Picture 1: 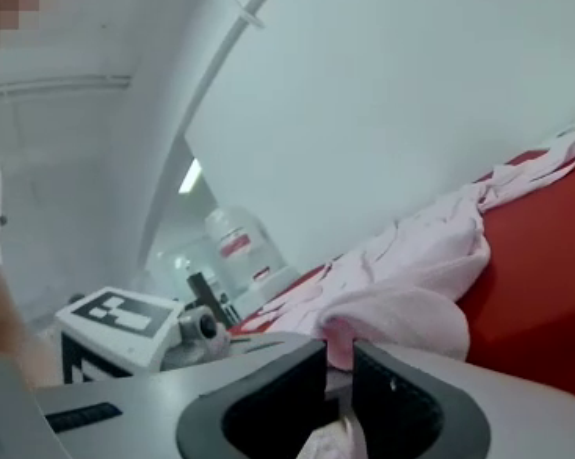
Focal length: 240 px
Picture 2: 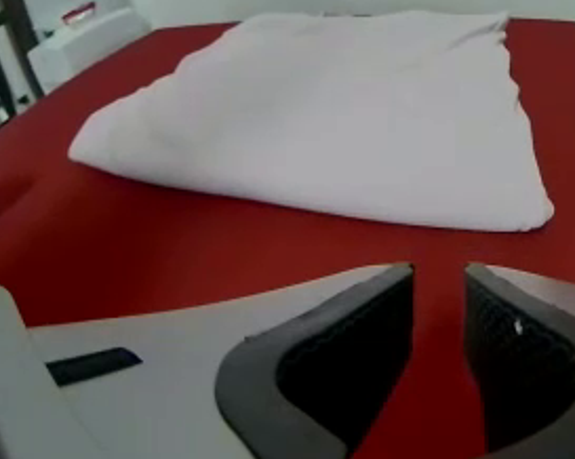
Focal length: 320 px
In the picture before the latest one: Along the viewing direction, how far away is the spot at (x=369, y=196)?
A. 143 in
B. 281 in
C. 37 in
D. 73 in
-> C
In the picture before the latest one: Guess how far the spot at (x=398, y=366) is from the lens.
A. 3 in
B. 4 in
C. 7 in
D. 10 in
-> A
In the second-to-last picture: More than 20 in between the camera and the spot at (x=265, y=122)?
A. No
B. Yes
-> B
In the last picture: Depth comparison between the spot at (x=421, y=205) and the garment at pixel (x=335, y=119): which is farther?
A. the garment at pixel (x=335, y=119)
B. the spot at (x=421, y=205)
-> A
